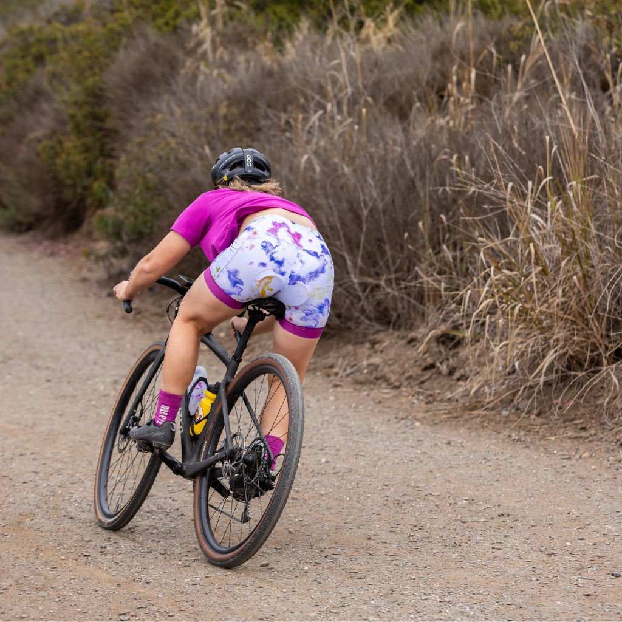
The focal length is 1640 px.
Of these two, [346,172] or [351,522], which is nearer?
[351,522]

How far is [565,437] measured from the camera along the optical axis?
10.2 meters

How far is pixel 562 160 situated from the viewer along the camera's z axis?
38.3 ft

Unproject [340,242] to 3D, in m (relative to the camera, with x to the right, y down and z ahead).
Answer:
(0.26, -0.61, 14.58)

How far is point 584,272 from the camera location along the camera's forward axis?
10523mm

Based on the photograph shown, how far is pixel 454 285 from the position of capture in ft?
42.6

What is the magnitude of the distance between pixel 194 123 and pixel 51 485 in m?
10.2

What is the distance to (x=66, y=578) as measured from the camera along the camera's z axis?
6.66 m

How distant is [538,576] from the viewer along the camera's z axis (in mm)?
6723

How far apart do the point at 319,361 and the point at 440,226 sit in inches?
69.7

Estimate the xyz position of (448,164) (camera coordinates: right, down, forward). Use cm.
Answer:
(116, -124, 1387)

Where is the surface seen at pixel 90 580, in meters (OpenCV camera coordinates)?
(-0.89, 1.09, 6.64)

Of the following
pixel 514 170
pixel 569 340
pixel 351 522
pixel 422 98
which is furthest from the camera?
pixel 422 98

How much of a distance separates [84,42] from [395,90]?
10.3m

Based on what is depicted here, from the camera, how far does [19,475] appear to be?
9539 millimetres

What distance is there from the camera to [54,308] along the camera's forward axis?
64.3ft

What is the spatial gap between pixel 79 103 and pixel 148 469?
18.9 metres

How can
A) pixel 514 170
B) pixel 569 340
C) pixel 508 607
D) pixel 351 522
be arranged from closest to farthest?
pixel 508 607 → pixel 351 522 → pixel 569 340 → pixel 514 170

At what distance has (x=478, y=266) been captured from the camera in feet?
38.8

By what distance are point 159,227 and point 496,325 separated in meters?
7.76

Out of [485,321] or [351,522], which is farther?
[485,321]

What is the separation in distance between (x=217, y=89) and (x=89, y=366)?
6.49 meters

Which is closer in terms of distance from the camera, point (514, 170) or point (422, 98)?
point (514, 170)
